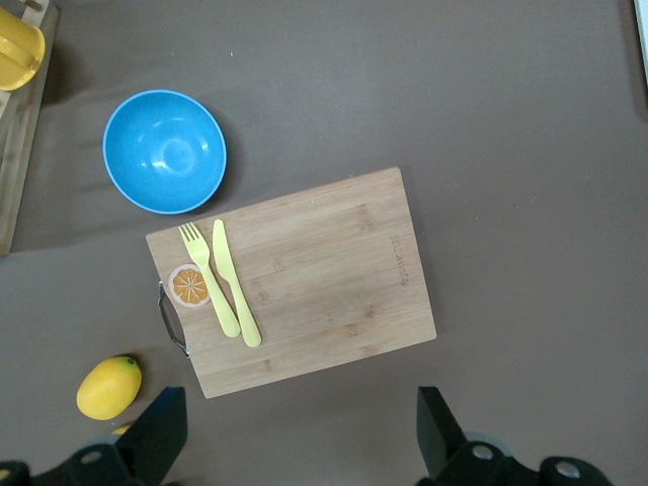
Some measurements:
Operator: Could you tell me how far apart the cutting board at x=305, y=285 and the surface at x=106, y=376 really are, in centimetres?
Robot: about 27.1 centimetres
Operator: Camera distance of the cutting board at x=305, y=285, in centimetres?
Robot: about 50.8 centimetres
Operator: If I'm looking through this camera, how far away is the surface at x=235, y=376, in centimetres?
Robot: about 52.9 centimetres
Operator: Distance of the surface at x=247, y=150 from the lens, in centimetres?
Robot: about 48.7 centimetres
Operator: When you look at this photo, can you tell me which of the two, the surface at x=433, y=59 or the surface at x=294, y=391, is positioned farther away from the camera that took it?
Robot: the surface at x=294, y=391
